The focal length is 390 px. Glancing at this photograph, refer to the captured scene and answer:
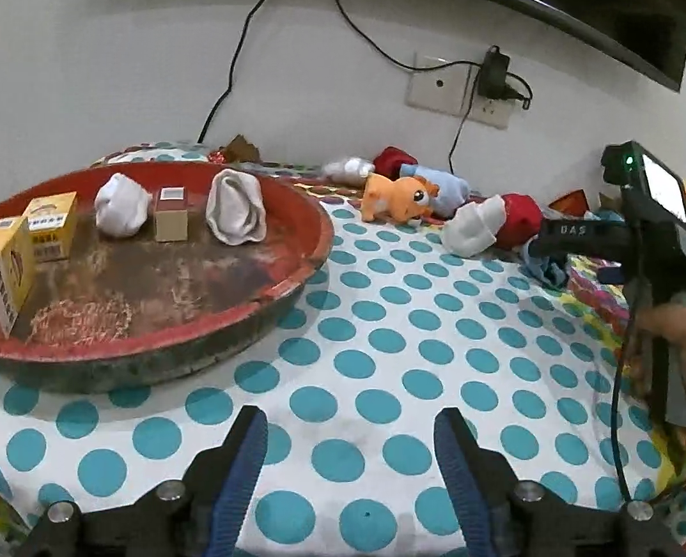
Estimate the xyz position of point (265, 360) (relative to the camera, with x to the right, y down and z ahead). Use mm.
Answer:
(-44, 46, 215)

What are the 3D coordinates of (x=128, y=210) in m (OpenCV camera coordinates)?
(-0.182, -0.061, 0.296)

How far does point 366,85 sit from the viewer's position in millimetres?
518

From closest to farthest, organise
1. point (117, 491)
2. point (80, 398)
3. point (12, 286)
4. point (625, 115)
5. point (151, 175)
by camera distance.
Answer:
point (117, 491) < point (80, 398) < point (12, 286) < point (151, 175) < point (625, 115)

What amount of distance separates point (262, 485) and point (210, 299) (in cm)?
14.1

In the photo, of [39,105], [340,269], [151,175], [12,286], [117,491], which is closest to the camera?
[117,491]

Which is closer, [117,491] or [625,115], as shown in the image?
[117,491]

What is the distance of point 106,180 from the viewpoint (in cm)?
37.0

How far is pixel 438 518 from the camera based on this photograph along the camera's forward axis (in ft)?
0.475

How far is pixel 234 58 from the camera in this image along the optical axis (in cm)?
47.4

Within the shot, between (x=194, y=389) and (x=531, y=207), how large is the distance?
14.22 inches

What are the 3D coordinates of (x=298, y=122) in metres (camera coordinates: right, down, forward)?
(-0.065, -0.227, 0.540)

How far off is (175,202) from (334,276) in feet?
0.507

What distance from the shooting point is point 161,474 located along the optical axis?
0.464 ft

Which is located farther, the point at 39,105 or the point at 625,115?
the point at 625,115

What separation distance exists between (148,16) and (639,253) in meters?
0.639

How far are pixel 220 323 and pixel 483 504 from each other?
0.139 m

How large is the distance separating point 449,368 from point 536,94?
1.701 feet

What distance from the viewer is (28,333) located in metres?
0.190

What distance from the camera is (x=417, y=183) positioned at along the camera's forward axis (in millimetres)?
401

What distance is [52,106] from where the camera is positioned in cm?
46.6

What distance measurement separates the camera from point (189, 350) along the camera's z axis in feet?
0.584

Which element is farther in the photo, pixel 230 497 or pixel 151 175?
pixel 151 175
